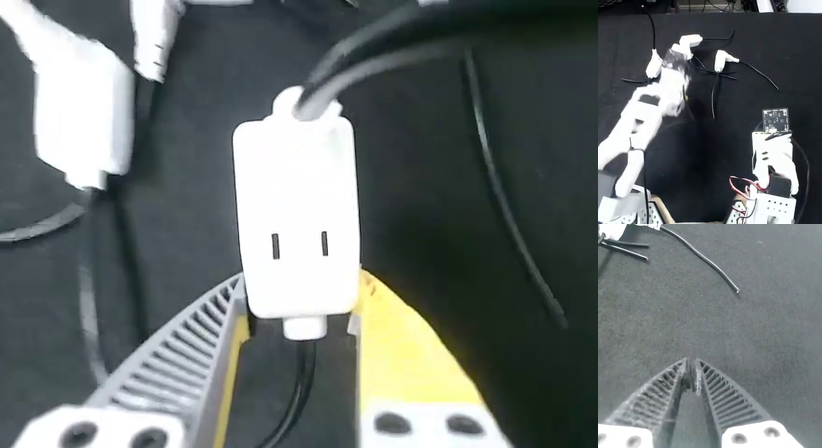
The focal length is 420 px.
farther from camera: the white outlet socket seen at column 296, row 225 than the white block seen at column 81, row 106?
no

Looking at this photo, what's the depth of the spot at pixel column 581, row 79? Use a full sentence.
In camera coordinates, the spot at pixel column 581, row 79 has a depth of 17.8 centimeters.

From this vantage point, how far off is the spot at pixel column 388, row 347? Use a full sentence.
Seen from the camera, the spot at pixel column 388, row 347 lies at a depth of 9.6 centimeters.

